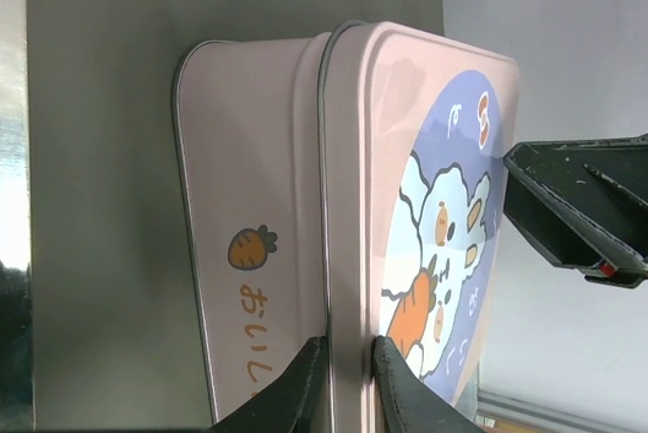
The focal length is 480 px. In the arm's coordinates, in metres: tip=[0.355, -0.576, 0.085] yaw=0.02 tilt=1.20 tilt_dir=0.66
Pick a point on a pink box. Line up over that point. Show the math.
Pink box: pixel (249, 176)
Where the gripper would land: (218, 321)
Gap right in the picture ≈ -0.016 m (measured parallel to the ground, though from here the point appears right of the landing spot)
Gap up in the picture ≈ 0.052 m
Picture right, in the arm's axes = (cos(yaw), sin(yaw)) = (cos(0.02), sin(0.02)) = (1.000, 0.020)
Picture up, in the arm's axes = (-sin(yaw), cos(yaw)) = (-0.020, 1.000)
Move = gap right × picture right + gap up × picture up = -0.016 × (1.000, 0.020) + 0.052 × (-0.020, 1.000) = (-0.017, 0.052) m
Target = tip + move = (0.355, -0.576) + (-0.017, 0.052) = (0.338, -0.524) m
Length of the move = √((-0.017)² + 0.052²) = 0.055 m
Lined up before moving (within 0.02 m)? 0.055 ≥ 0.02, so no
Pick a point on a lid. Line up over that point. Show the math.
Lid: pixel (439, 200)
Where the gripper would land: (218, 321)
Gap right in the picture ≈ 0.044 m
Gap up in the picture ≈ 0.041 m
Picture right, in the arm's axes = (cos(yaw), sin(yaw)) = (cos(0.02), sin(0.02)) = (1.000, 0.020)
Picture up, in the arm's axes = (-sin(yaw), cos(yaw)) = (-0.020, 1.000)
Move = gap right × picture right + gap up × picture up = 0.044 × (1.000, 0.020) + 0.041 × (-0.020, 1.000) = (0.043, 0.042) m
Target = tip + move = (0.355, -0.576) + (0.043, 0.042) = (0.398, -0.534) m
Length of the move = √(0.043² + 0.042²) = 0.060 m
Lined up before moving (within 0.02 m)? 0.060 ≥ 0.02, so no
